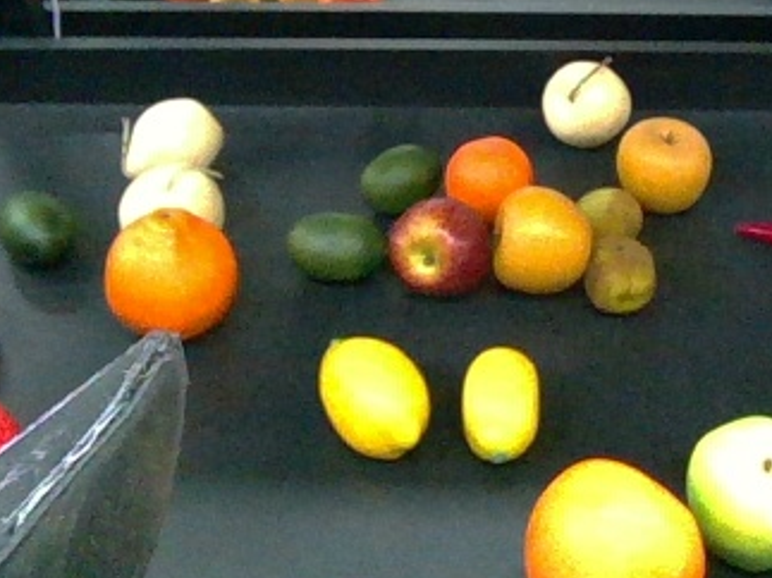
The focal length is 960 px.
[INFO] the lemon @ (374, 390) grasp width (centimeters): 7.1
